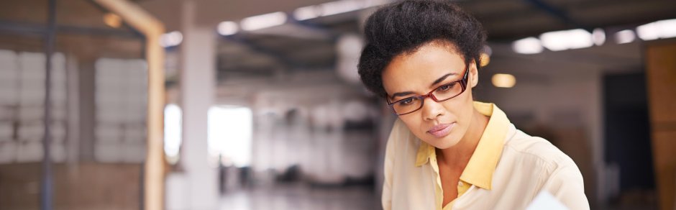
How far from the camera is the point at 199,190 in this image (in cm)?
943

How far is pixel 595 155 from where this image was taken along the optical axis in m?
14.9

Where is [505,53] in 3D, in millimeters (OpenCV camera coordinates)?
(3665, -1122, 14109)

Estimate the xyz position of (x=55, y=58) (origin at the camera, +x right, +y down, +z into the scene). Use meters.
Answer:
(-2.82, -0.46, 6.44)

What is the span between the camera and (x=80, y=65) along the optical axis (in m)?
7.80

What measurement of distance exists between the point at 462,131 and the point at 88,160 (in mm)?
6830

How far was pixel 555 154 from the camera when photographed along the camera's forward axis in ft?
4.23

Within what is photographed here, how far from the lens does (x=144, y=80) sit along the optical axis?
6.73m

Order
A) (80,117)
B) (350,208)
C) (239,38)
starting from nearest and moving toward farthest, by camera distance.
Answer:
(80,117), (350,208), (239,38)

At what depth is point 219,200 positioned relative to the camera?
14109mm

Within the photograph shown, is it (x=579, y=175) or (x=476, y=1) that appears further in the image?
(x=476, y=1)

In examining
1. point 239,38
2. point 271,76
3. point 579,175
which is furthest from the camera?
point 271,76

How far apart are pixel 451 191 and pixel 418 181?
123 millimetres

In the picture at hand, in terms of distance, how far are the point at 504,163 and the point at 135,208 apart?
5.91m

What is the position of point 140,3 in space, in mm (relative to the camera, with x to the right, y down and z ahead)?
(-2786, -1426, 9125)

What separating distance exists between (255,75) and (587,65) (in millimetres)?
9241

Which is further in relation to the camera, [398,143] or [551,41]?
[551,41]

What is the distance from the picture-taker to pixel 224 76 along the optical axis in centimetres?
1948

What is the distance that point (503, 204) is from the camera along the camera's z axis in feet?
4.49

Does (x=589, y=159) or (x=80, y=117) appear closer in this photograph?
(x=80, y=117)

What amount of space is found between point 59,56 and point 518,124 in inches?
455

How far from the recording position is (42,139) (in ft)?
20.7

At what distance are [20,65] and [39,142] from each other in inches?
41.0
